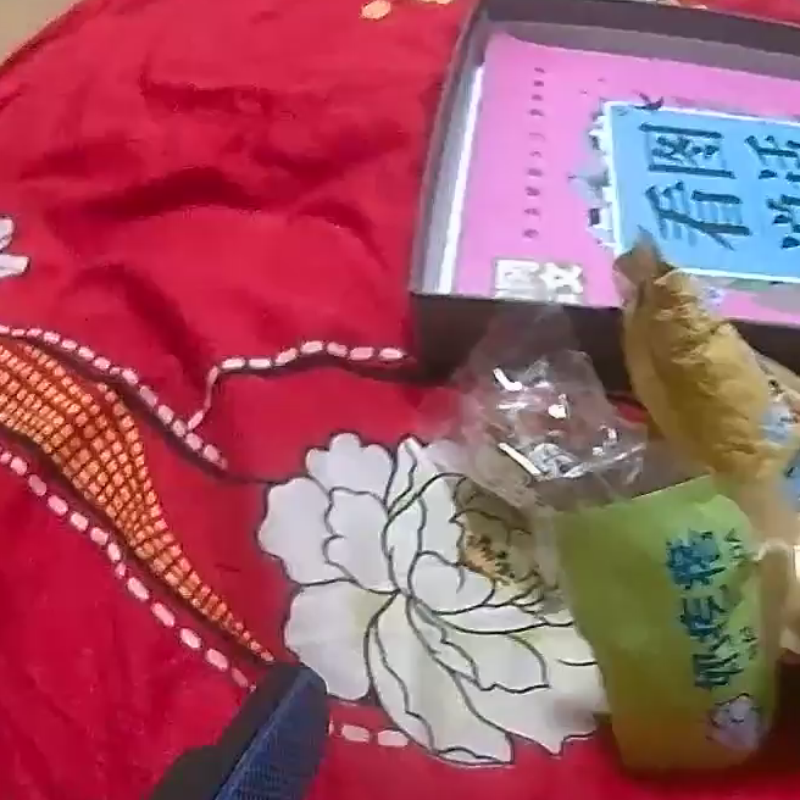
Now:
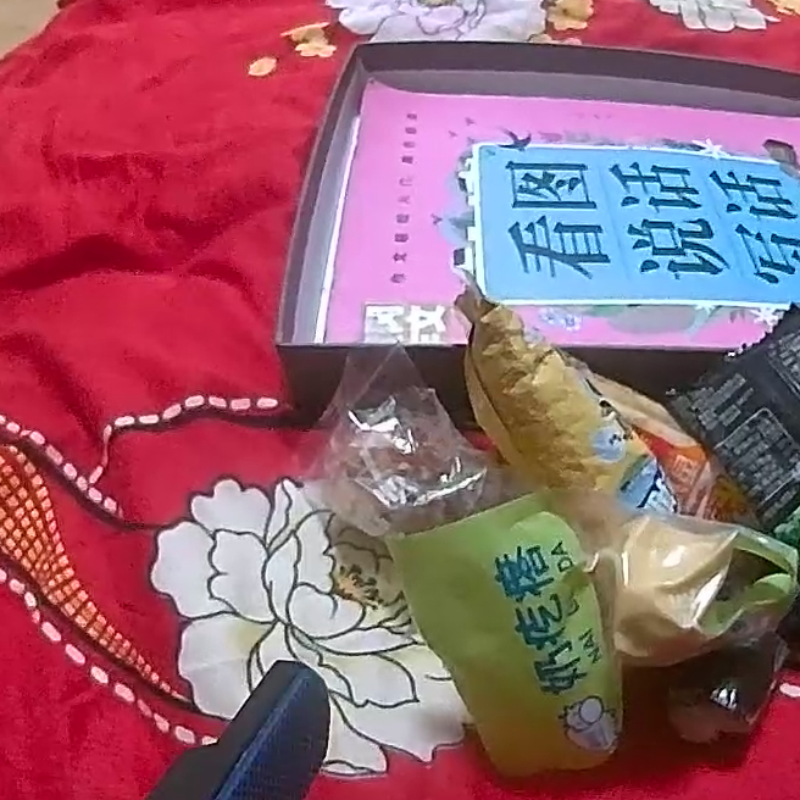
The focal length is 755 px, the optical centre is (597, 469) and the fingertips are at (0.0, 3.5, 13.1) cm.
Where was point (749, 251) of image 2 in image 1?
out of view
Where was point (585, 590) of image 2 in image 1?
[750, 581]
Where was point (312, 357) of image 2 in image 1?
[453, 309]
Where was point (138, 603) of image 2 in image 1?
[241, 563]
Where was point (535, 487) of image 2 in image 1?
[700, 466]
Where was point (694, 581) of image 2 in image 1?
out of view
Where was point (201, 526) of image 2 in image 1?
[317, 483]
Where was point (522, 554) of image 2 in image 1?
[695, 539]
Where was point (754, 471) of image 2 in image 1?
out of view
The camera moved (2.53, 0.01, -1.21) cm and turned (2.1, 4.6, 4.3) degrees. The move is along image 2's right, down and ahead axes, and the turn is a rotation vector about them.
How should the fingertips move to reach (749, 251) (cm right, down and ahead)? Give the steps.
In image 1: out of view, so can't triangulate
Estimated depth ≈ 31.8 cm
Right of the camera ≈ 6.7 cm
Down from the camera ≈ -9.6 cm
Offset = (right, down, depth) - fingertips = (6.7, -9.6, 31.8) - (0.0, 3.5, 13.1) = (6.7, -13.1, 18.7) cm
Between the fingers? no
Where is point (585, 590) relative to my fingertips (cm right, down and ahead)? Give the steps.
In image 1: (750, 581)
Lens distortion: small
Corrected for the turn = (750, 581) rotated by (-2.1, -4.6, -4.3) degrees = (697, 598)
Parallax in x = 697 - 585 = 112 px
Pixels from centre = 697 - 597 = 100 px
Depth = (focal length × move right - pixels from centre × move ahead) / parallax = (755 × 2.53 - 100 × (-1.21)) / 112 = (1910.15 - (-121)) / 112 = 2031.15 / 112 = 18.1 cm
Right of the camera = (x - centre x) × depth / focal length = (585 - 597) × 18.1 / 755 = -0.3 cm
Down from the camera = (y - centre y) × depth / focal length = (590 - 469) × 18.1 / 755 = 2.9 cm
Offset = (right, down, depth) - fingertips = (-0.3, 2.9, 18.1) - (0.0, 3.5, 13.1) = (-0.3, -0.6, 5.0) cm
Between the fingers? no
